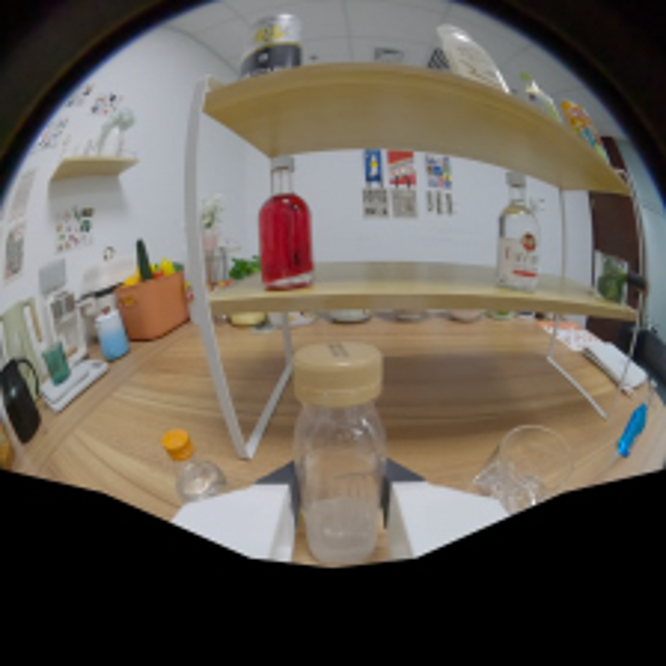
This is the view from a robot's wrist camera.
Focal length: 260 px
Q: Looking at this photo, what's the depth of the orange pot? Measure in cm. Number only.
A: 51.4
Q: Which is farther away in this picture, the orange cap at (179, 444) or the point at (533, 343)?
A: point at (533, 343)
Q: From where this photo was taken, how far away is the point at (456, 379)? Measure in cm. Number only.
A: 34.6
